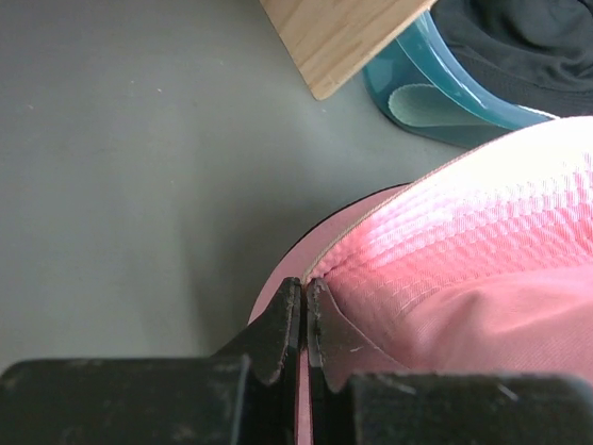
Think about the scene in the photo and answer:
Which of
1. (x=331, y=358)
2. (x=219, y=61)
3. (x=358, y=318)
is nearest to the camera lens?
(x=331, y=358)

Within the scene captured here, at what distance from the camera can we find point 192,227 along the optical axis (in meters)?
0.232

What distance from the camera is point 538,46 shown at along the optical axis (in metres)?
0.326

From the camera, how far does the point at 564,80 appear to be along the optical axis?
0.318 m

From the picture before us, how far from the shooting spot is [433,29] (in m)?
0.233

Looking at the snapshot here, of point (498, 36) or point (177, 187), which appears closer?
point (177, 187)

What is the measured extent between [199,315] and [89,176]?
0.300ft

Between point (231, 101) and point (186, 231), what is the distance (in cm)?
8.9

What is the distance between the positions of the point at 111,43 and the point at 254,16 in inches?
3.91

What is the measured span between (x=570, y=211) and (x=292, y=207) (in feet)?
0.507

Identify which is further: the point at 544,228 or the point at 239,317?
the point at 239,317

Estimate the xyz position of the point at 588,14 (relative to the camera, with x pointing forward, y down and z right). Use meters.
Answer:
(0.334, -0.168, 0.235)

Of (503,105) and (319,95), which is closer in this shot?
(503,105)

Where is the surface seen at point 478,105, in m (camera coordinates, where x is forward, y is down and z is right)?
(0.242, -0.068, 0.106)

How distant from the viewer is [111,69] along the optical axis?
0.231 metres

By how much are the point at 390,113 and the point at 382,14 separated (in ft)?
0.317

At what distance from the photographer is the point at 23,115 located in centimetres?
20.6

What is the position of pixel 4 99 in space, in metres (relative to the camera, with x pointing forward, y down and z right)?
(0.203, -0.060, -0.142)

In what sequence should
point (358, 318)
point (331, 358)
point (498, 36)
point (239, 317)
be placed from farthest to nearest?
1. point (498, 36)
2. point (239, 317)
3. point (358, 318)
4. point (331, 358)

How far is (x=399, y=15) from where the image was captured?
21.8 cm

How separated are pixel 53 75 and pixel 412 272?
0.668 ft

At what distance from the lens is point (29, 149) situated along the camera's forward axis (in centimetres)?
20.3

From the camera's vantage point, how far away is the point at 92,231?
207 mm
